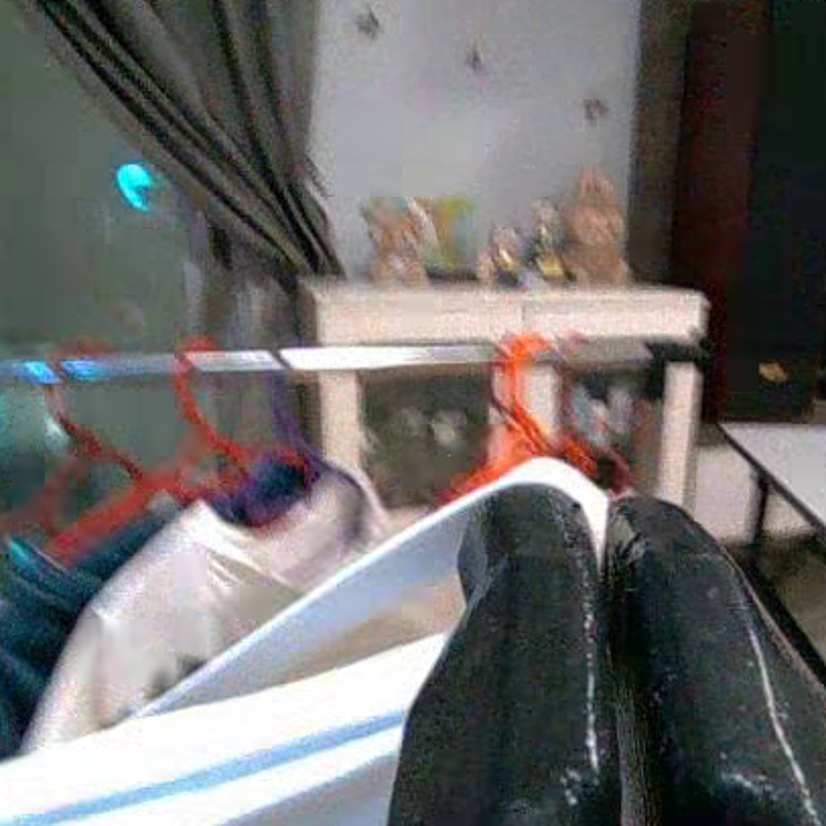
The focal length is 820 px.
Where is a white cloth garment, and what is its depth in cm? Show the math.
Position in the image: (210, 579)
Edge pixels: (48, 687), (349, 481)
Apparent size = sqrt((349 - 48)^2 + (687 - 481)^2) = 365 px
Actual size ≈ 25.5 cm
Distance from the camera = focal length * actual size / apparent size = 820 * 25.5 / 365 = 57.3 cm
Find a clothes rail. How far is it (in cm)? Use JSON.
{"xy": [601, 354], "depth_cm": 67.5}
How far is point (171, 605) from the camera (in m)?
0.511
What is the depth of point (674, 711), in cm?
6.2
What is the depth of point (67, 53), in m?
1.173
